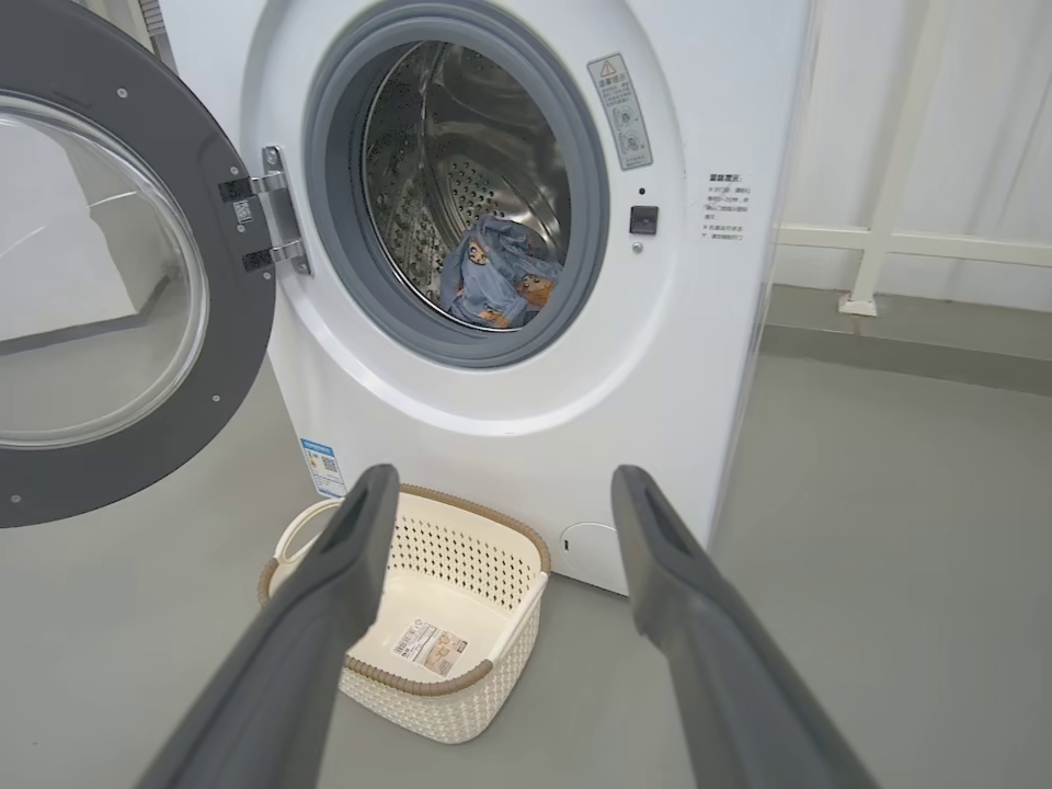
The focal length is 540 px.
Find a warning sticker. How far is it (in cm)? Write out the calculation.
Position in the image: (612, 80)
Endpoints: (604, 58), (641, 167)
Apparent size = sqrt((641 - 604)^2 + (167 - 58)^2) = 115 px
Real size: about 7.7 cm
Depth = focal length * real size / apparent size = 540 * 7.7 / 115 = 36.2 cm
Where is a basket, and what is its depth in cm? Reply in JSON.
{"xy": [436, 661], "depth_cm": 58.4}
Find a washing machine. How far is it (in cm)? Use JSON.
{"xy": [90, 226], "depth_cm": 42.5}
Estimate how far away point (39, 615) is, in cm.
69.7
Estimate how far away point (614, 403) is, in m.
0.48
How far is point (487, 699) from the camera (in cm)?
44.4
